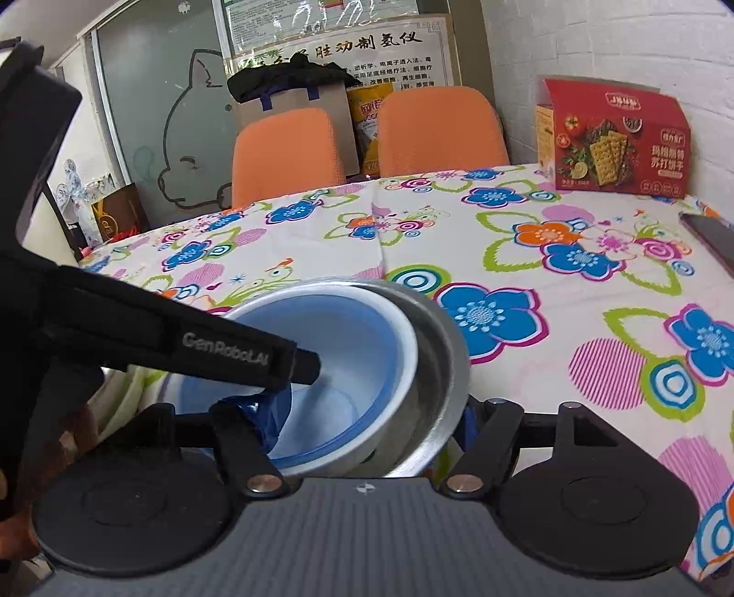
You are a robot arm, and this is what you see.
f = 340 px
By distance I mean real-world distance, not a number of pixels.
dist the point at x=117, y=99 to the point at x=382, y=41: 1.400 meters
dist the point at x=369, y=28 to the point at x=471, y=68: 0.448 meters
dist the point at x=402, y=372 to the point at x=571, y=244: 0.256 meters
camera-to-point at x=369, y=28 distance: 1.061 meters
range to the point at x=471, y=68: 1.138 meters
